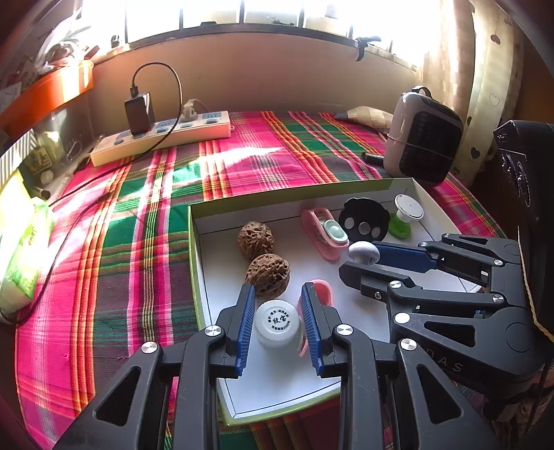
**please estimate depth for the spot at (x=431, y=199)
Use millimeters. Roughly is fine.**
187 mm

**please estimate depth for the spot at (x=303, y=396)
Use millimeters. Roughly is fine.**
100 mm

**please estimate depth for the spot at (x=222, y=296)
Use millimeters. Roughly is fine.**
141 mm

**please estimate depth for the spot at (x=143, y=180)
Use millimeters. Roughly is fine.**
226 mm

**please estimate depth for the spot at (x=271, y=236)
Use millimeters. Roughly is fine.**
155 mm

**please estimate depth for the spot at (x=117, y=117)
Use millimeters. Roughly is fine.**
347 mm

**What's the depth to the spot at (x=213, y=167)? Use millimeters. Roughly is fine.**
244 mm

